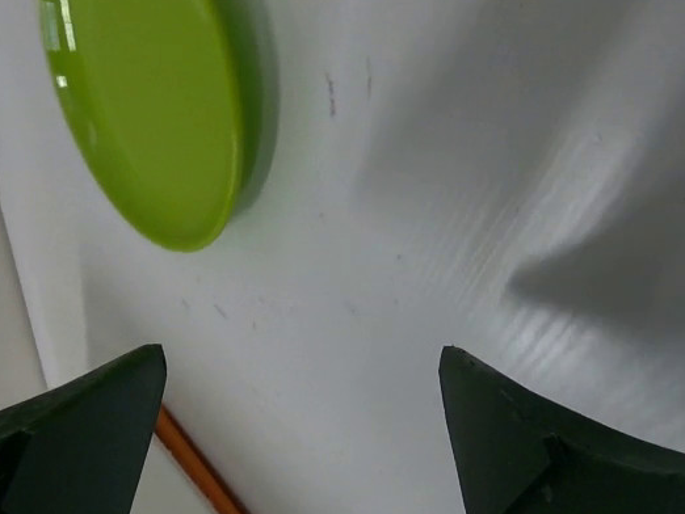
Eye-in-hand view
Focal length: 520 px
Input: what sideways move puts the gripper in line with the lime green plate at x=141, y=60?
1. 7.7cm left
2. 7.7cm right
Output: 1.
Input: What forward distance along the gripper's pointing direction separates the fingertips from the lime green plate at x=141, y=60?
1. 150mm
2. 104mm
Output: 1.
